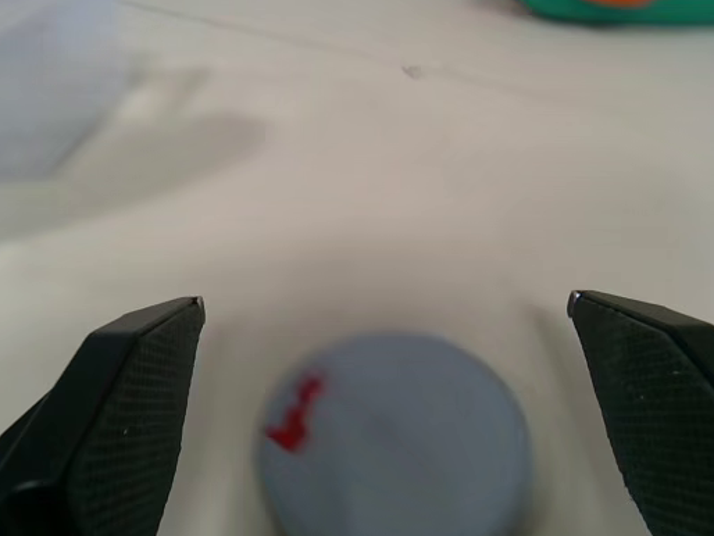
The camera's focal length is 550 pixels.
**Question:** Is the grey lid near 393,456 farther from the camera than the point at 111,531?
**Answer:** yes

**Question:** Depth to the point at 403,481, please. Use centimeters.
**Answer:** 8.1 centimeters

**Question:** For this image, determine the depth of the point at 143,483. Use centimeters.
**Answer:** 7.0 centimeters

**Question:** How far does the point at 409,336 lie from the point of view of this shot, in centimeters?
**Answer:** 10.0 centimeters

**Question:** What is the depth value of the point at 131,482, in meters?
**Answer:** 0.067 meters

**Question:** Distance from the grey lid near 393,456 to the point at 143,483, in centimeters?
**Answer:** 3.6 centimeters

